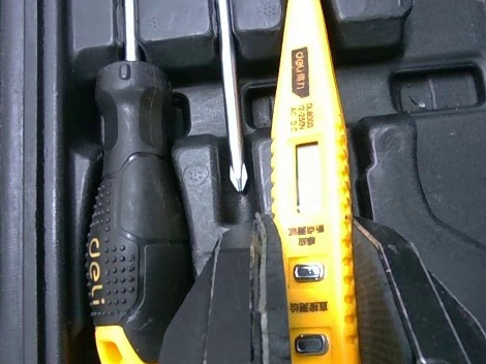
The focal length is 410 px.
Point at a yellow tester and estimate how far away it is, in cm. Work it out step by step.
Pixel: (300, 163)
Opposite edges: (273, 181), (348, 176)
Size in pixels = √((348 − 273)² + (181 − 176)²) = 75 px
Physical size ≈ 1.8 cm
Depth = focal length × physical size ÷ size in pixels = 410 × 1.8 ÷ 75 = 9.8 cm
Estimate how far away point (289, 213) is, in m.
0.093
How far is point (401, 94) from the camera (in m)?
0.122
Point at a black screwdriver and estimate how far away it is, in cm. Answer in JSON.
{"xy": [132, 267], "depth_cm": 9.5}
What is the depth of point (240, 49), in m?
0.112
